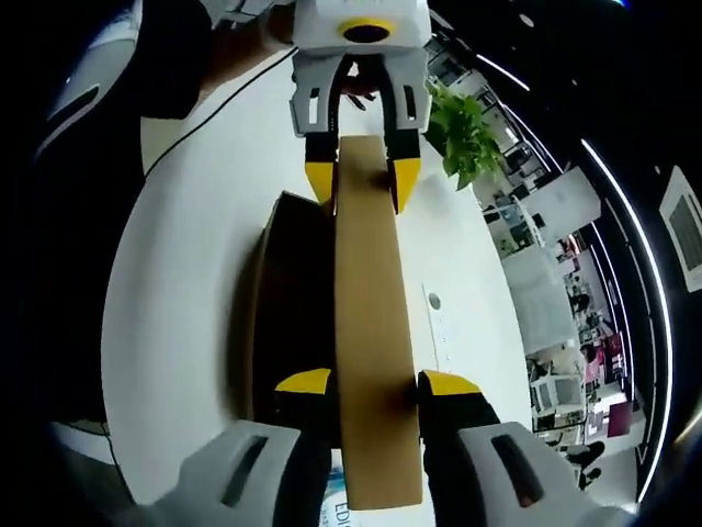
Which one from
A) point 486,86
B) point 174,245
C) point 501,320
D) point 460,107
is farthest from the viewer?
point 486,86

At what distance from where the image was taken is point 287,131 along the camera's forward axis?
44.9 cm

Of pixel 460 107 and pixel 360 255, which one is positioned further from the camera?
pixel 460 107

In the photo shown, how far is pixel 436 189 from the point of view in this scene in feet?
2.559

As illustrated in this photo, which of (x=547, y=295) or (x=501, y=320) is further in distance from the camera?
(x=547, y=295)

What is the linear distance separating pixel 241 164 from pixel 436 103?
53.5 centimetres

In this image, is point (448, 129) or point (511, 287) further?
point (511, 287)

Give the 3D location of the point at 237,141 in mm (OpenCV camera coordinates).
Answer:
(-256, -251, 355)

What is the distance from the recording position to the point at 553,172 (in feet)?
12.494

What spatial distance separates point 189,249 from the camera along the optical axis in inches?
9.63

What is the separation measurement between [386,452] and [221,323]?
0.247 m

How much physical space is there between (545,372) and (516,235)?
2249mm

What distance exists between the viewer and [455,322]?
0.526m

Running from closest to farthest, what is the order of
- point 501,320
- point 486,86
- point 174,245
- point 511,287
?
1. point 174,245
2. point 501,320
3. point 511,287
4. point 486,86

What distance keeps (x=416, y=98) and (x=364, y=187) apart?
83 millimetres

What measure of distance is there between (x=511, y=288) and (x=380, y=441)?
1085 millimetres

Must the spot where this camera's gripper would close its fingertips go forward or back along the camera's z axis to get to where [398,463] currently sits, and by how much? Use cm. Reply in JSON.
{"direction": "back", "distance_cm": 4.6}

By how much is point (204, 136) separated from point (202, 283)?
301 millimetres

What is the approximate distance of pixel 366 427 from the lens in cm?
9.1

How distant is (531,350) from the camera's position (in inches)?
30.72

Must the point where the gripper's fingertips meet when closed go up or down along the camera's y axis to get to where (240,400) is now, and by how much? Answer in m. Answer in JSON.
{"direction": "down", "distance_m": 0.104}

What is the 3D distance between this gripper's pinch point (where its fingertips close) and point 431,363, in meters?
0.347

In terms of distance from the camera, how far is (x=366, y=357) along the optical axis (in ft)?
0.365

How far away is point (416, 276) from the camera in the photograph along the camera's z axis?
1.645 feet

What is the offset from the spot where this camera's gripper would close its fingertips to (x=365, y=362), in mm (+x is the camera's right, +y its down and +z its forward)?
(-12, -8, -18)

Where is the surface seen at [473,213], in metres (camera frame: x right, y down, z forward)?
(0.471, -0.241, 0.932)

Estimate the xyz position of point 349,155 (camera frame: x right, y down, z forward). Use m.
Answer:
(-0.016, -0.102, 0.193)
